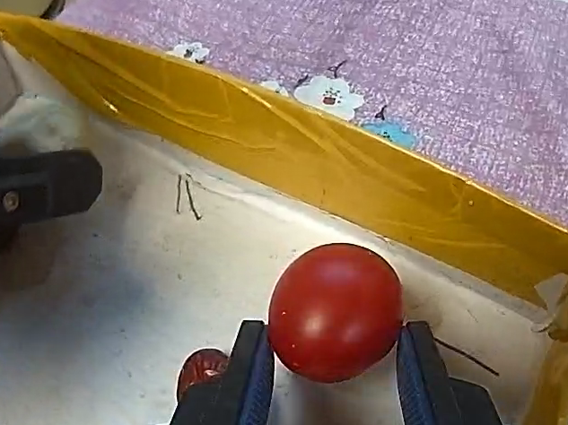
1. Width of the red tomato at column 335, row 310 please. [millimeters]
Roughly 28 mm.
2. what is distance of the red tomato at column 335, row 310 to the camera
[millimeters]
Roughly 110 mm.
